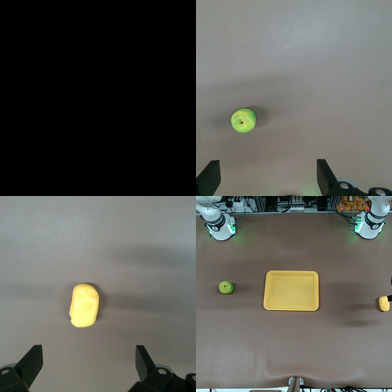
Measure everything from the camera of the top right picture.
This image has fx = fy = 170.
Query: what's the forward distance to the apple at x=243, y=120 from the fingertips along the approach axis
A rough figure will do.
Result: Projected onto the approach axis, the distance from the fingertips to the apple at x=243, y=120 comes to 14 inches.
Query: how much left or right till im lined up with the apple at x=243, y=120
A rough figure will do.
Result: The off-center distance of the apple at x=243, y=120 from the gripper centerline is 4 inches to the left.
